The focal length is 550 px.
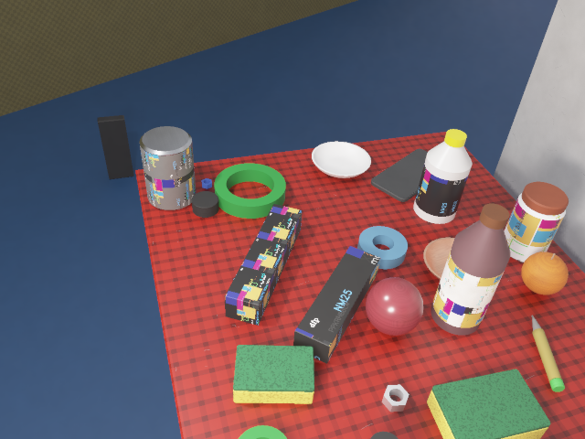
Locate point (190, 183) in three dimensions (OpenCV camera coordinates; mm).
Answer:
(-154, -55, 836)

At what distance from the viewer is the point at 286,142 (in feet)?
8.88

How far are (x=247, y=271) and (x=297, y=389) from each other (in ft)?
0.58

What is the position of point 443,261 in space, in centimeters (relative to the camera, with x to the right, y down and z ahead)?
(22.2, 6.1, 79.3)

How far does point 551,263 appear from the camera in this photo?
72.7cm

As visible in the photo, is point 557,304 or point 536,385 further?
point 557,304

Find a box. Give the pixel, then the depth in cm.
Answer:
[263,265], 71.6 cm

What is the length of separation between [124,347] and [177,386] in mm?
1223

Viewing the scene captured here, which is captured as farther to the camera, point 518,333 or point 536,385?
point 518,333

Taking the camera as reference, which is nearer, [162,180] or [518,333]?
[518,333]

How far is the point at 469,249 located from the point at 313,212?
0.990ft

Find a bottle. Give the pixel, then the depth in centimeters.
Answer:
(472, 273), 62.6 centimeters

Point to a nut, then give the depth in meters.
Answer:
[397, 392], 0.623 meters

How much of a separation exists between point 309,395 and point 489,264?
251 mm

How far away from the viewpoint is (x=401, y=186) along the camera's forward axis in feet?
3.01

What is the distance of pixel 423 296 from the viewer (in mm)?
744

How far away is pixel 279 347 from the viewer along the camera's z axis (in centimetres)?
63.2

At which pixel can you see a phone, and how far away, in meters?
[402,176], 0.938 meters

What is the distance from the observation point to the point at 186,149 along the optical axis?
79.1cm

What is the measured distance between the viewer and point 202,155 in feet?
8.46

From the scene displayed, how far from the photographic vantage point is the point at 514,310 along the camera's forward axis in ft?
2.41
